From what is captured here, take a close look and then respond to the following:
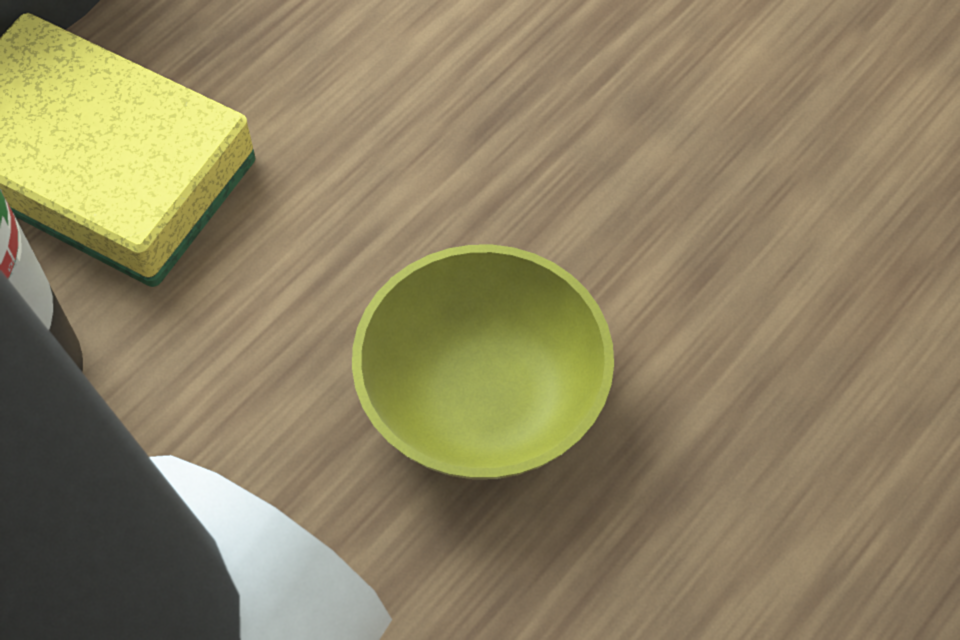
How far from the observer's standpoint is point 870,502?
0.476 metres

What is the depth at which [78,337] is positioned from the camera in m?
0.508

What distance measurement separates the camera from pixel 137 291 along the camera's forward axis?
51.6 centimetres

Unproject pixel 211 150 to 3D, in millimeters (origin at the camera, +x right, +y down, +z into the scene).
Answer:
(-94, -59, 513)

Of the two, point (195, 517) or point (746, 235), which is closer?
point (195, 517)

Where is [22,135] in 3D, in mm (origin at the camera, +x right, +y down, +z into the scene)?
(-161, -65, 517)

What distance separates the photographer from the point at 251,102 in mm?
556

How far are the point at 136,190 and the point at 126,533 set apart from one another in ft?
0.911

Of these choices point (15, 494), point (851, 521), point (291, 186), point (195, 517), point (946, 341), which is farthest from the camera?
point (291, 186)

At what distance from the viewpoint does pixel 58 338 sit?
0.473 m

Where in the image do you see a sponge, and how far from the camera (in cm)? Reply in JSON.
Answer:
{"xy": [111, 150], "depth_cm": 51.3}

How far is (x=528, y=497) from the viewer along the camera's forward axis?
0.478m

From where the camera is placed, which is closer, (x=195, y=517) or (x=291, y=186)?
(x=195, y=517)

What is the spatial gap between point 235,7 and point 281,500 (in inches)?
8.26

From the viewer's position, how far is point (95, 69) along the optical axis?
0.531 meters

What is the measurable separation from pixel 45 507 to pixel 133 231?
0.281 metres

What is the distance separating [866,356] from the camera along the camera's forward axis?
502 millimetres

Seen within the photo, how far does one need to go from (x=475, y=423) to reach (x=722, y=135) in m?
0.151
